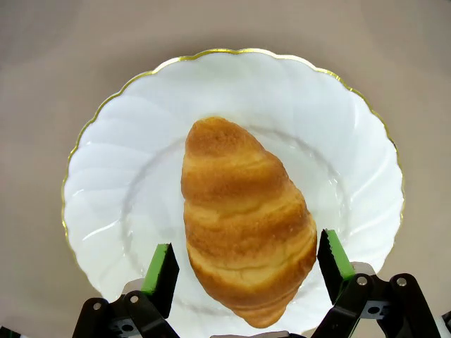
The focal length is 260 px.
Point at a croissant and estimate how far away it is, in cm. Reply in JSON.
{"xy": [251, 228], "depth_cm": 10.7}
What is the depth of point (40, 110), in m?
0.126
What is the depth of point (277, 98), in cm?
11.9
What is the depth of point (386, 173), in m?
0.133
